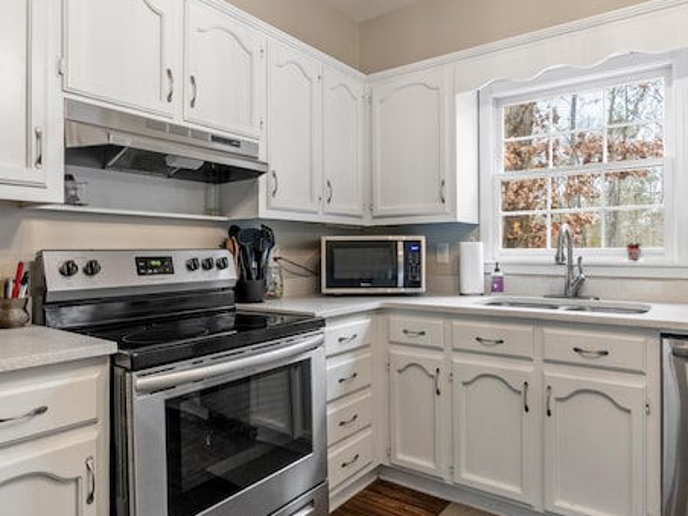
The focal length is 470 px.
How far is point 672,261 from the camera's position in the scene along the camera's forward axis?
6.92 feet

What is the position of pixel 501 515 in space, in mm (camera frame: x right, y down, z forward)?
(705, 1141, 2075)

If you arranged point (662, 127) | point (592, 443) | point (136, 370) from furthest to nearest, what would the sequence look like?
point (662, 127) → point (592, 443) → point (136, 370)

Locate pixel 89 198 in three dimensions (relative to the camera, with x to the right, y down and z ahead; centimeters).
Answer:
(-99, -24, 199)

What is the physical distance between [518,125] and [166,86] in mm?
1900

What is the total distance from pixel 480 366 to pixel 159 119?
1665mm

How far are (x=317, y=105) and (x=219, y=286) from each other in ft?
3.57

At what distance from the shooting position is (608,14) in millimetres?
2003

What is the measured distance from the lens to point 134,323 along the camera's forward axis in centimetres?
193

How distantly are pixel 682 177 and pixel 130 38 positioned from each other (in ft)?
8.08

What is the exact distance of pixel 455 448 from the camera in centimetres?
215

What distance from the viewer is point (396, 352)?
2335 millimetres

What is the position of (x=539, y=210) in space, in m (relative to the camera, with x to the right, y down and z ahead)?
(1.13, -0.27, 2.60)

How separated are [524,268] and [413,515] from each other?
135 cm

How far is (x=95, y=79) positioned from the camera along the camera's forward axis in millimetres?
1732

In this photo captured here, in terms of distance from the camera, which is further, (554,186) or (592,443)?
(554,186)

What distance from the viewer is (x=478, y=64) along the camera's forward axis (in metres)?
2.43

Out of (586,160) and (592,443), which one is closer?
(592,443)

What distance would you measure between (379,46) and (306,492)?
271 centimetres

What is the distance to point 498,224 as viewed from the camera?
2.74m

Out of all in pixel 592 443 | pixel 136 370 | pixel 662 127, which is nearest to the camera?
pixel 136 370

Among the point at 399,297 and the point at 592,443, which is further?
the point at 399,297

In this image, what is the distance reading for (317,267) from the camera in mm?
2965
